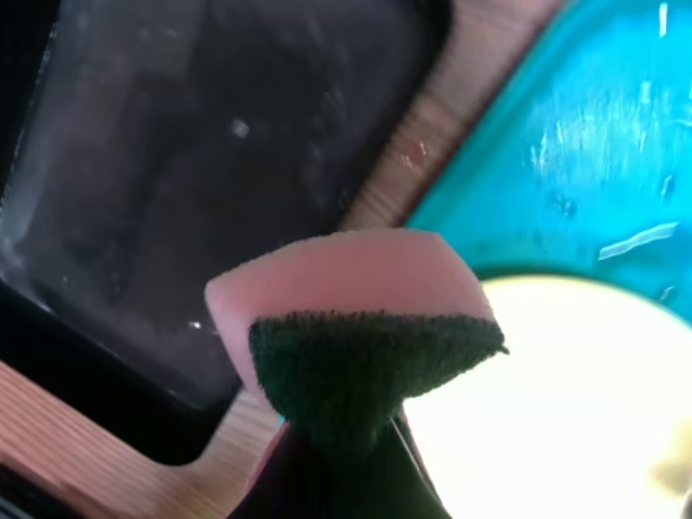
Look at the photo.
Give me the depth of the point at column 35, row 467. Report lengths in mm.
331 millimetres from the camera.

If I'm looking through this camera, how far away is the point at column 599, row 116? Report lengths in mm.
Somewhere near 200 millimetres.

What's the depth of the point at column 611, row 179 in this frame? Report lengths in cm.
The camera is 20.5 centimetres from the point at column 611, row 179.

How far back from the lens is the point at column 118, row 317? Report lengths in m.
The camera is 0.276 metres from the point at column 118, row 317.

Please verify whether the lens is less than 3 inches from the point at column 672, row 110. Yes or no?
No.

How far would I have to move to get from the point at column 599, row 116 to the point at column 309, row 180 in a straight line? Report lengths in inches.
I'd say 5.2 inches.

